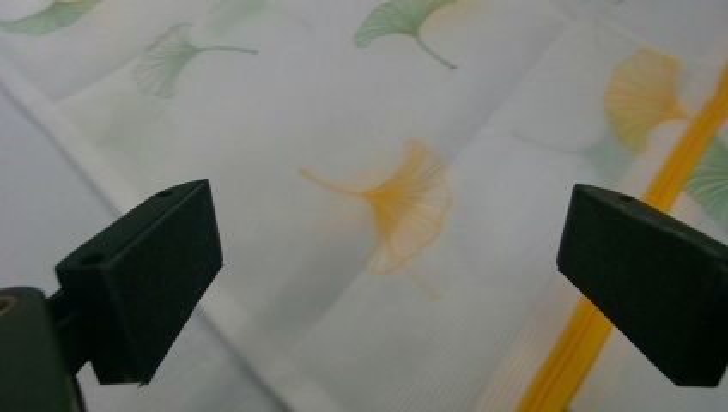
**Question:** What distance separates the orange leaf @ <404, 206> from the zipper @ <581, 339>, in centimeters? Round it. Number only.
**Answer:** 8

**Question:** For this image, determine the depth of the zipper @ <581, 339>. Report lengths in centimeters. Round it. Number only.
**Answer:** 12

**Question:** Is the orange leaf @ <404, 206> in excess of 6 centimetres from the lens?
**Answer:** Yep.

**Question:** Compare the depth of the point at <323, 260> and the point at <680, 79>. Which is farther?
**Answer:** point at <680, 79>

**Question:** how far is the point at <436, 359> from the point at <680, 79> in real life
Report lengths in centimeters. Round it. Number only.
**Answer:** 18

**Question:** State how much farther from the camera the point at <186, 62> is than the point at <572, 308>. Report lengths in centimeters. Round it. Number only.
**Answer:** 6

